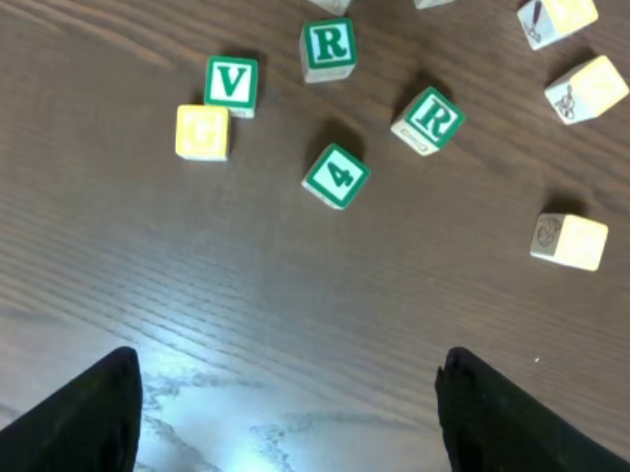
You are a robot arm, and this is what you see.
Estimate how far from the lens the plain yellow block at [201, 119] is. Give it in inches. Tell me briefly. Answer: The estimated depth of the plain yellow block at [201, 119] from the camera is 11.4 in.
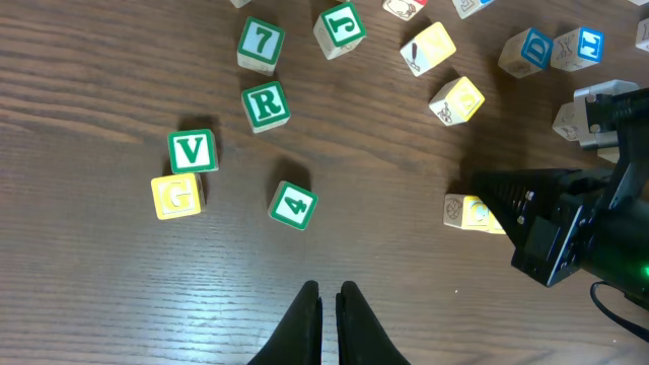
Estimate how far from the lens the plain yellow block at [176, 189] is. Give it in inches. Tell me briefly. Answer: The estimated depth of the plain yellow block at [176, 189] from the camera is 9.3 in.
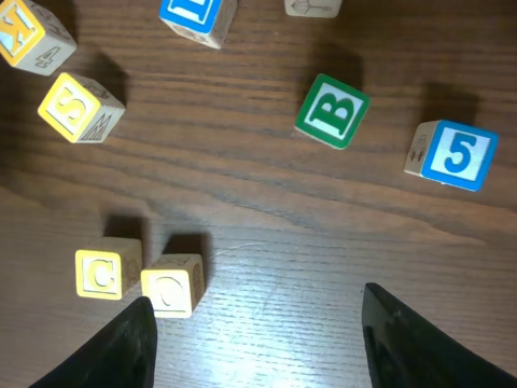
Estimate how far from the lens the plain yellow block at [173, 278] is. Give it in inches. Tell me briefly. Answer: The estimated depth of the plain yellow block at [173, 278] from the camera is 8.0 in.
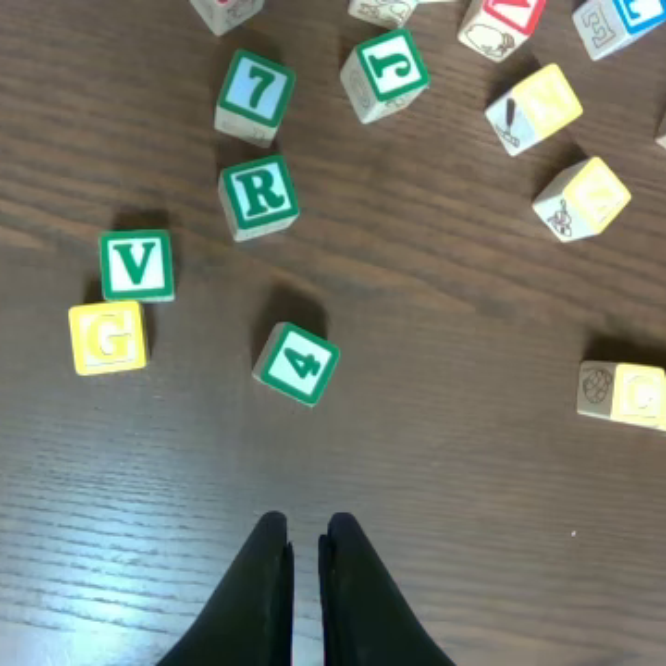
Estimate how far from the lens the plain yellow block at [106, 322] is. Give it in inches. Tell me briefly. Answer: The estimated depth of the plain yellow block at [106, 322] from the camera is 10.4 in.
